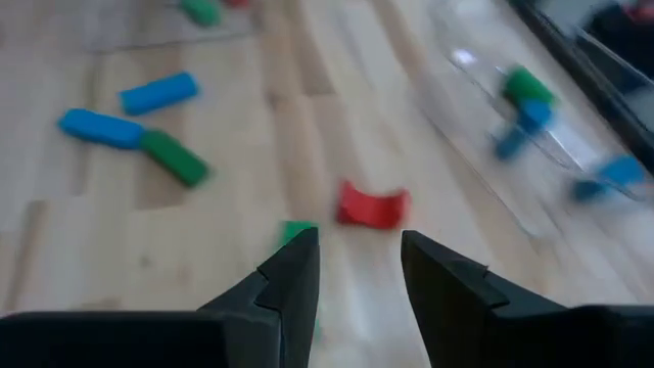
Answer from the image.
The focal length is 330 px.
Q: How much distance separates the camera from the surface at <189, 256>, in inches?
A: About 10.9 in.
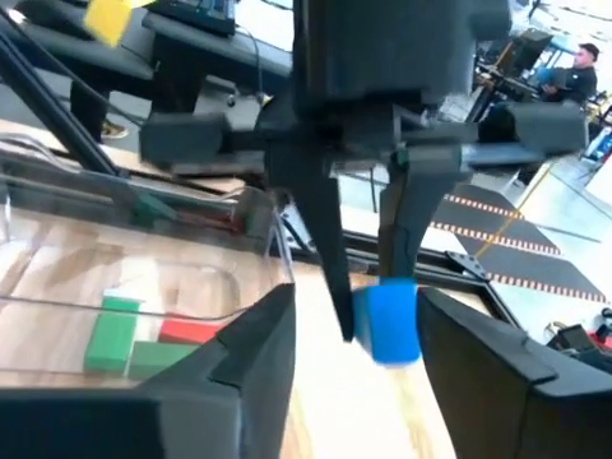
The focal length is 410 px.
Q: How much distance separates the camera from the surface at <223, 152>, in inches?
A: About 6.6 in.
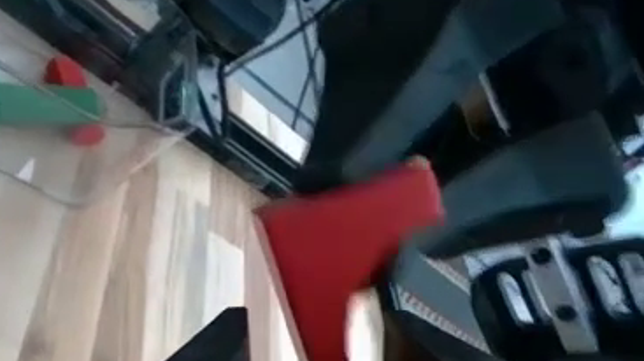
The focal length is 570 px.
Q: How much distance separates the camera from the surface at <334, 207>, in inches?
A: About 3.9 in.
